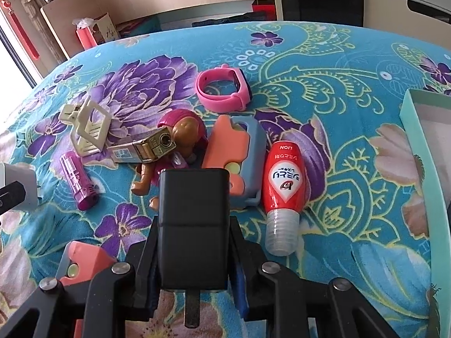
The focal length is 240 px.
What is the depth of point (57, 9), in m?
1.054
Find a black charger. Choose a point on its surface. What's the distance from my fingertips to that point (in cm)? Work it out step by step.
Where the fingertips would meet: at (194, 227), depth ≈ 12.9 cm
Black charger: at (193, 229), depth ≈ 8.8 cm
Forward = object depth - fingertip depth = 8.8 - 12.9 = -4.1 cm
Right of the fingertips ≈ 0.0 cm
Down from the fingertips ≈ -1.1 cm
Straight-line distance = √(forward² + right² + down²) = √((-4.1)² + 0.0² + (-1.1)²) = 4.2 cm
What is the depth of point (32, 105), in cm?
35.6
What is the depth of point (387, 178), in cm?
12.7
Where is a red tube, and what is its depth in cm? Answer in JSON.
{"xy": [285, 182], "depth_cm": 13.4}
